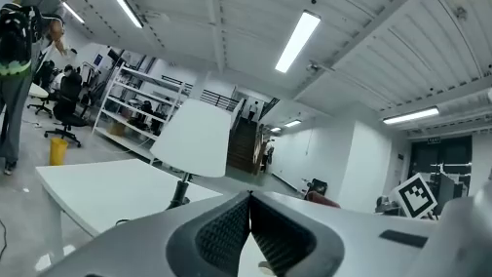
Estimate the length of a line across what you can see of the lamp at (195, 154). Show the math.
Real size ≈ 19.4 cm
Edges: (150, 149), (226, 158)
Apparent size = √((226 − 150)² + (158 − 149)²) = 77 px
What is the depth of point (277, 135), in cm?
548.7
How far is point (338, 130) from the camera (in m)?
3.202
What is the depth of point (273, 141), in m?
5.291
